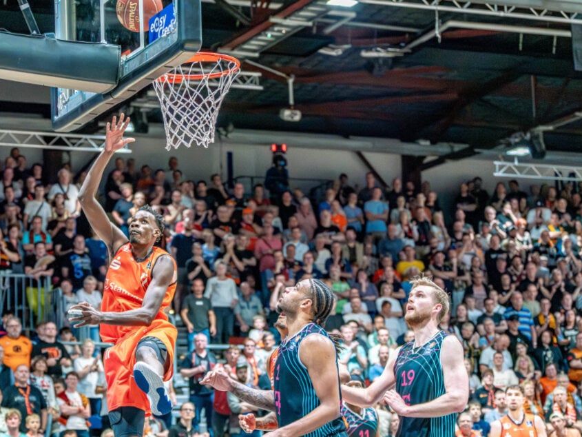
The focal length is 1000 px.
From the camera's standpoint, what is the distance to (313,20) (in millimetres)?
14382

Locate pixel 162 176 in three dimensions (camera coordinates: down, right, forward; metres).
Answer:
(-0.76, -2.30, 17.96)

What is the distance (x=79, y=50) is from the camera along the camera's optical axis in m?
7.01

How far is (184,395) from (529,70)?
915 centimetres

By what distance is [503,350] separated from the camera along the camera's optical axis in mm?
17206

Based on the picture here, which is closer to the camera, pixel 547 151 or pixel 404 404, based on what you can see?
pixel 404 404

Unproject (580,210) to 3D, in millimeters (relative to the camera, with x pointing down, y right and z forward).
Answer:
(-175, 6409, 22119)

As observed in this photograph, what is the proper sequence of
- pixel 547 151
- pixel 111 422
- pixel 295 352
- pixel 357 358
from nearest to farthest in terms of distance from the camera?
1. pixel 295 352
2. pixel 111 422
3. pixel 357 358
4. pixel 547 151

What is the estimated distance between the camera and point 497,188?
21.8 meters

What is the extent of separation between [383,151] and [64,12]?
1517cm

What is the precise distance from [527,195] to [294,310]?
1743 cm

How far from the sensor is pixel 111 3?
7.49 meters

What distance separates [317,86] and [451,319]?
558 centimetres

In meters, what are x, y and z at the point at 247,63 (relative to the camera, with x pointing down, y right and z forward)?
(-2.72, -0.76, 17.49)

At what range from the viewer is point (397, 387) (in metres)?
6.60

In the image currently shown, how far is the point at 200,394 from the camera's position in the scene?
14528 millimetres

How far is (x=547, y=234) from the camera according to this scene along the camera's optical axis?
68.2 ft

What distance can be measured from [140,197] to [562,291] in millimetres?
8933

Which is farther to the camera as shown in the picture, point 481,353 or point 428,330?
point 481,353

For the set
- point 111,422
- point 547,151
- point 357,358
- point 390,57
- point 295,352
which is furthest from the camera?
point 547,151

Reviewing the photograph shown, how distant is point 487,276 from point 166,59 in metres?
14.1

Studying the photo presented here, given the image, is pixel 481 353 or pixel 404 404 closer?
pixel 404 404

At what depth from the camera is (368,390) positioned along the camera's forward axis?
6.62m
